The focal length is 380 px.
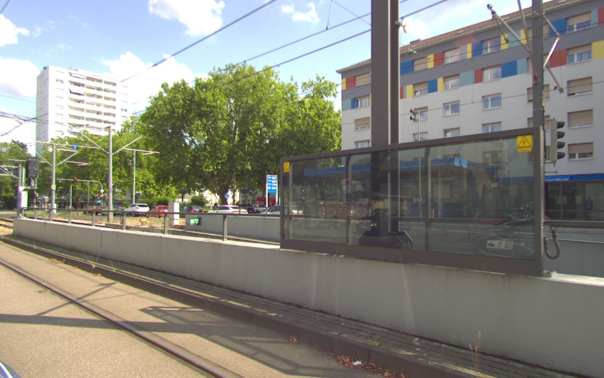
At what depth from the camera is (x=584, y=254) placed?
30.1ft

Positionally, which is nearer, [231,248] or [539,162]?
[539,162]

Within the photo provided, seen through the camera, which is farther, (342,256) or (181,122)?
(181,122)

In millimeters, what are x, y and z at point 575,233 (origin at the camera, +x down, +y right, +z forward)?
(1070, 6841, 9216)

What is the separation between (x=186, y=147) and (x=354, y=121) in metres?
22.2

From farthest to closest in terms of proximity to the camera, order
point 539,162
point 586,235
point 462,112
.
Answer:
point 462,112, point 586,235, point 539,162

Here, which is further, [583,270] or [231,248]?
[231,248]

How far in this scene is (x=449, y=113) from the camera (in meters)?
40.9

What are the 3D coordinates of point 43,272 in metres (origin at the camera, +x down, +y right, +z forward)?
(1.77, -5.63, 8.35)

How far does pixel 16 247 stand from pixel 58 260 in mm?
4813

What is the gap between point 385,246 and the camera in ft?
42.2

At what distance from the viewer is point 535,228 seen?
9.52 feet

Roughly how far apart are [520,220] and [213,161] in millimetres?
47764

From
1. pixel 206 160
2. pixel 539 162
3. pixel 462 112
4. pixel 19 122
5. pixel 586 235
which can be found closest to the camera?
pixel 539 162

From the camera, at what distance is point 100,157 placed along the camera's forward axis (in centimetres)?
7925

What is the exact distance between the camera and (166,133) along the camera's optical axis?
48493mm

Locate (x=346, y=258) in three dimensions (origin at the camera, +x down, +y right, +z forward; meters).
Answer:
(2.36, 1.56, 13.08)

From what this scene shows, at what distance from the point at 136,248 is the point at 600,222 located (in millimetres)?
7854

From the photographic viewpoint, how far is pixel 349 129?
49676 mm

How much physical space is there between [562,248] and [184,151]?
5012 centimetres

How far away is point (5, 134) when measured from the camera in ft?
103

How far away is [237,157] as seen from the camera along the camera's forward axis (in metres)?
53.3

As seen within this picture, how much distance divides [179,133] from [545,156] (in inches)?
2027
